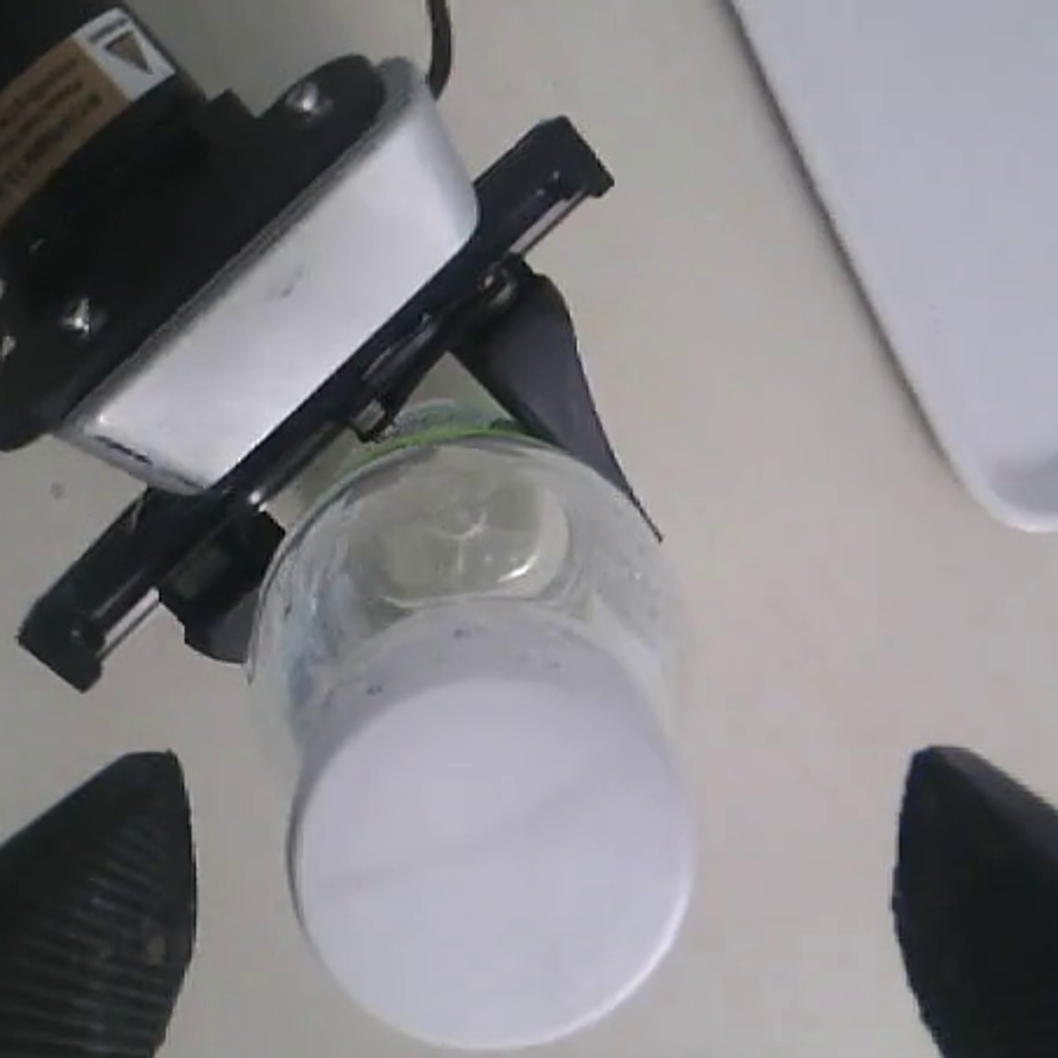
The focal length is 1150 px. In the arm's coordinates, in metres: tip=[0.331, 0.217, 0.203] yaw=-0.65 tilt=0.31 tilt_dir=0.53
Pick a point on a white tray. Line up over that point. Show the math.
White tray: pixel (1049, 181)
Where the gripper would land: (551, 836)
Gap right in the image ~ 0.199 m
Gap up in the image ~ 0.126 m
Image right, in the arm's axes = (cos(yaw), sin(yaw)) = (cos(-0.65), sin(-0.65)) = (0.796, -0.605)
Image up, in the arm's axes = (-sin(yaw), cos(yaw)) = (0.605, 0.796)
Move = gap right * image right + gap up * image up = 0.199 * (0.796, -0.605) + 0.126 * (0.605, 0.796) = (0.235, -0.020) m
Target = tip + move = (0.331, 0.217) + (0.235, -0.020) = (0.566, 0.197) m
Length of the move = sqrt(0.235**2 + (-0.020)**2) = 0.236 m
Lined up to begin with (within 0.02 m)? 0.236 >= 0.02, so no
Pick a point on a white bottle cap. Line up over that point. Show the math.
White bottle cap: pixel (496, 839)
Where the gripper would land: (551, 836)
Gap right in the image ~ -0.006 m
Gap up in the image ~ 0.001 m
Image right, in the arm's axes = (cos(yaw), sin(yaw)) = (cos(-0.65), sin(-0.65)) = (0.796, -0.605)
Image up, in the arm's axes = (-sin(yaw), cos(yaw)) = (0.605, 0.796)
Move = gap right * image right + gap up * image up = -0.006 * (0.796, -0.605) + 0.001 * (0.605, 0.796) = (-0.004, 0.004) m
Target = tip + move = (0.331, 0.217) + (-0.004, 0.004) = (0.327, 0.221) m
Length of the move = sqrt((-0.004)**2 + 0.004**2) = 0.006 m
Lined up to begin with (within 0.02 m)? 0.006 < 0.02, so yes
